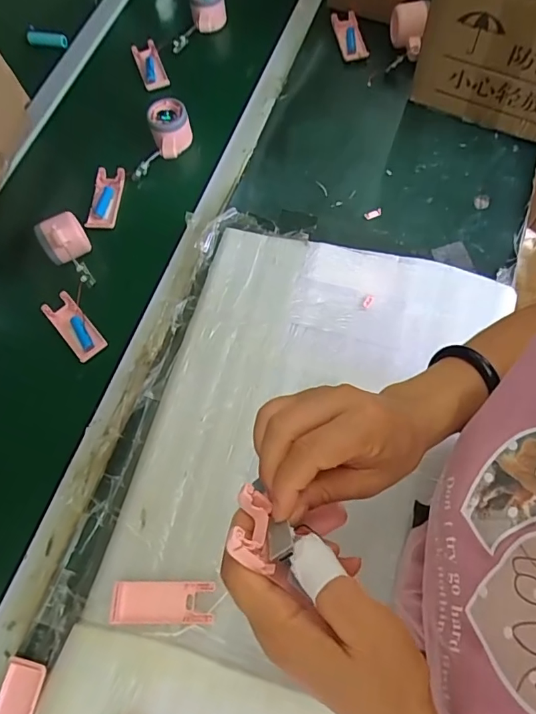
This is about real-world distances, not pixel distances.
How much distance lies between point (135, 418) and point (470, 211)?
1.742 feet

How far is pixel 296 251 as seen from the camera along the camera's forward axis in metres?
0.622

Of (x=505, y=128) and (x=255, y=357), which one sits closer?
(x=255, y=357)

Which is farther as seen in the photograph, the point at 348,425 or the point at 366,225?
the point at 366,225

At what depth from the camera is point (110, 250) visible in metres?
0.689

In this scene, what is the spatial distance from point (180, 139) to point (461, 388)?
0.563 metres

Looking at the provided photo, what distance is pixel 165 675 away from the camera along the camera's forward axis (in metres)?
0.463

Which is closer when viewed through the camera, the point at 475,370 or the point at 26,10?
the point at 475,370

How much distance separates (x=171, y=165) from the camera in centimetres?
70.4

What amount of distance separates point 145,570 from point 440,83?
29.56 inches

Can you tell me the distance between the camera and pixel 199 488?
1.747ft

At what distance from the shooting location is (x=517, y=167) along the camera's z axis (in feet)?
2.199

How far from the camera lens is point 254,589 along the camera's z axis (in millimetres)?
239

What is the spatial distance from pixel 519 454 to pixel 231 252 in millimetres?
458

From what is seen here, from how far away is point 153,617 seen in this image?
482 mm

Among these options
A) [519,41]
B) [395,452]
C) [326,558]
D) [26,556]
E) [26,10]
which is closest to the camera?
[326,558]

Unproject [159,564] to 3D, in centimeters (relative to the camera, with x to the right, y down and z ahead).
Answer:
(-11.6, 22.3, 50.3)

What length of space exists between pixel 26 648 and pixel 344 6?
0.993 meters

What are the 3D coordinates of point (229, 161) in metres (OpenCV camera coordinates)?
(-0.057, -0.287, 0.686)

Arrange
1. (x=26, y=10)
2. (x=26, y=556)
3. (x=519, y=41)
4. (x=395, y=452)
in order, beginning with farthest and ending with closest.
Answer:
(x=26, y=10) → (x=519, y=41) → (x=26, y=556) → (x=395, y=452)

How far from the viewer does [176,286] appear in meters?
0.624

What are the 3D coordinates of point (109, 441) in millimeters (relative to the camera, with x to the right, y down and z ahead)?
(-185, 99, 547)

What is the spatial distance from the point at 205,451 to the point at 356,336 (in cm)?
23.4
